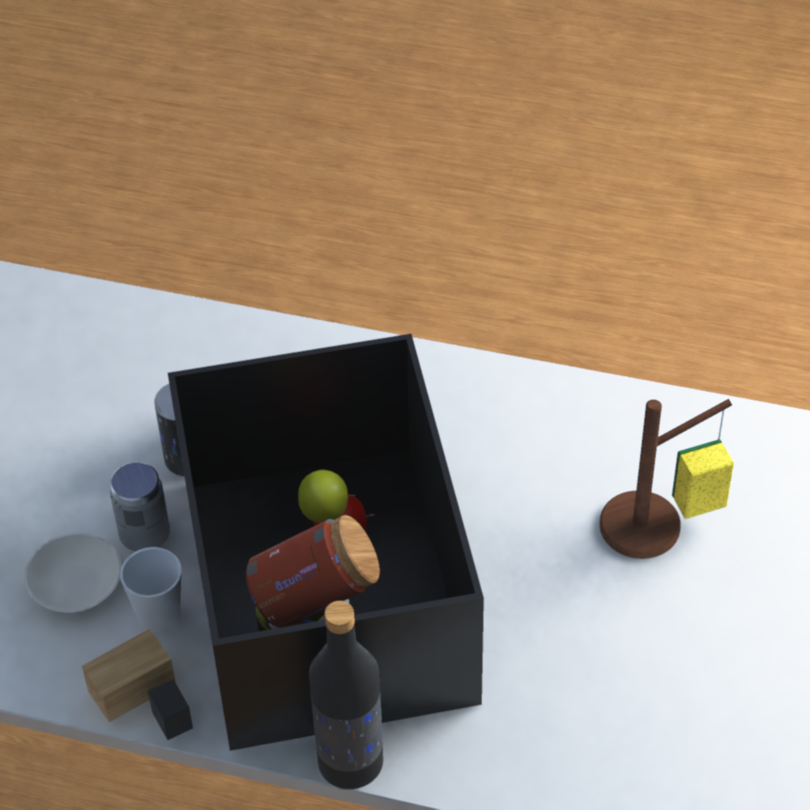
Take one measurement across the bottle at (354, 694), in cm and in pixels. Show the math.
True span ≈ 7.5 cm
Endpoints: (311, 697), (379, 693)
Apparent span = √((379 - 311)² + (697 - 693)²) = 68 px
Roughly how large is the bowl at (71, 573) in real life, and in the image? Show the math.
True span ≈ 11.6 cm
Endpoints: (24, 573), (119, 573)
Apparent span = 119 - 24 = 95 px
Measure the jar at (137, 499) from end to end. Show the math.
True span ≈ 11.1 cm
Endpoints: (131, 462), (146, 547)
Apparent span = √((146 - 131)² + (547 - 462)²) = 86 px
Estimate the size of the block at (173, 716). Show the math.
True span ≈ 6.2 cm
Endpoints: (159, 686), (182, 733)
Apparent span = √((182 - 159)² + (733 - 686)²) = 52 px
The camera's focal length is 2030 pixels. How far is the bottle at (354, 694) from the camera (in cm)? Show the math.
Depth = focal length × true span / apparent span = 2030 × 7.5 / 68 = 223.9 cm
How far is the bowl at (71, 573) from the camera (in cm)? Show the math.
Depth = focal length × true span / apparent span = 2030 × 11.6 / 95 = 247.9 cm
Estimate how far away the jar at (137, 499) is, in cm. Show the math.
Depth = focal length × true span / apparent span = 2030 × 11.1 / 86 = 262.0 cm
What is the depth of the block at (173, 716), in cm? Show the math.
Depth = focal length × true span / apparent span = 2030 × 6.2 / 52 = 242.0 cm
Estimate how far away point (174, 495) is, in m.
2.602
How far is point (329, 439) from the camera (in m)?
2.588
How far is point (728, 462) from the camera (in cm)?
245.0
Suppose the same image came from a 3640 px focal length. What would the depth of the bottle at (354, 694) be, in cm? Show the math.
Depth = focal length × true span / apparent span = 3640 × 7.5 / 68 = 401.5 cm
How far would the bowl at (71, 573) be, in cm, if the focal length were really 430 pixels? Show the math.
Depth = focal length × true span / apparent span = 430 × 11.6 / 95 = 52.5 cm
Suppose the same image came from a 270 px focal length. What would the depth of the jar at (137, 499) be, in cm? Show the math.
Depth = focal length × true span / apparent span = 270 × 11.1 / 86 = 34.8 cm
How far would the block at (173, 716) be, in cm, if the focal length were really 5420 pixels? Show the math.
Depth = focal length × true span / apparent span = 5420 × 6.2 / 52 = 646.2 cm
